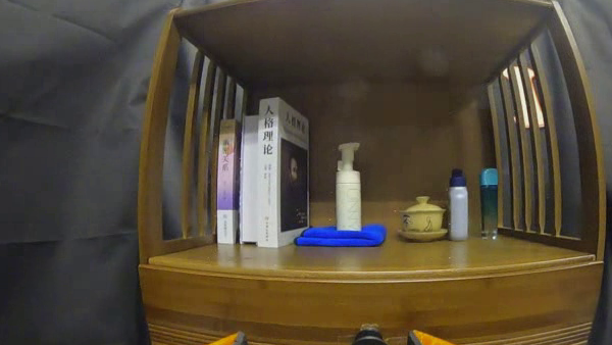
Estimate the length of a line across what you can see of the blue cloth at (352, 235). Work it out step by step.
True span ≈ 13.4 cm
Endpoints: (300, 235), (386, 235)
Span in the image = 386 − 300 = 86 px
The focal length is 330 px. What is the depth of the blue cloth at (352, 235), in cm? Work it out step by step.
Distance = focal length × true span / span in the image = 330 × 13.4 / 86 = 51.4 cm
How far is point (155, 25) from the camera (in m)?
1.075
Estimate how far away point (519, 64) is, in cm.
45.7
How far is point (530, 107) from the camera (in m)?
0.438
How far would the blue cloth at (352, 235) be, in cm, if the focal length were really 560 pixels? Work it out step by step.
Distance = focal length × true span / span in the image = 560 × 13.4 / 86 = 87.3 cm
